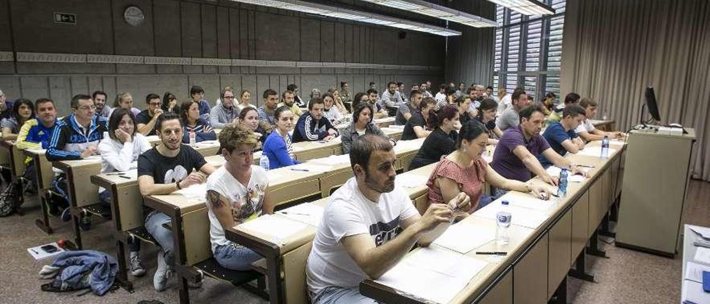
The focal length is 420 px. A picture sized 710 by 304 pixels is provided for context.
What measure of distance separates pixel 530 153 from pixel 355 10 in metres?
6.34

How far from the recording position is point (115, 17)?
318 inches

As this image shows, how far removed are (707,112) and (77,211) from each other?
8867 millimetres

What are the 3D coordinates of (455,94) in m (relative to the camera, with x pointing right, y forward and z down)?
(2.49, 10.48, -1.43)

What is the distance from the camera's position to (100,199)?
3.78 meters

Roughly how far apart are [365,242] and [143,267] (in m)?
2.61

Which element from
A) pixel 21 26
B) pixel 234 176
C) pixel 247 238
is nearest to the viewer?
pixel 247 238

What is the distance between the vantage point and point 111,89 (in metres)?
8.16

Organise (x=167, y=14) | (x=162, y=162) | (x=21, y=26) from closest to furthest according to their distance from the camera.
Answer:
(x=162, y=162), (x=21, y=26), (x=167, y=14)

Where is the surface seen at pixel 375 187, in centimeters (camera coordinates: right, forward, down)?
(9, 180, 15)

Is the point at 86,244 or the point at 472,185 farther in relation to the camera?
the point at 86,244

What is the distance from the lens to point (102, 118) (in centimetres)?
539

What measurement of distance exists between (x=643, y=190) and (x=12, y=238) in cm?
604

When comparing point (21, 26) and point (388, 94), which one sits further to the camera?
point (388, 94)

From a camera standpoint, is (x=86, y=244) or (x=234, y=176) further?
(x=86, y=244)

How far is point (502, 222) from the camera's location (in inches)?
79.8

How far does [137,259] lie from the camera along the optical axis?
136 inches

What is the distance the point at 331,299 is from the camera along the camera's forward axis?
187 cm

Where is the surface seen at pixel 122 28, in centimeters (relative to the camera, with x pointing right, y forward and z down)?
(-448, 816, -238)

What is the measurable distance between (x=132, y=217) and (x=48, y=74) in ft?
19.6

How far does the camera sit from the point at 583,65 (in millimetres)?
8891

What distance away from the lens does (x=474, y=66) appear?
13117 millimetres

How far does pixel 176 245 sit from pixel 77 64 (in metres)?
6.89
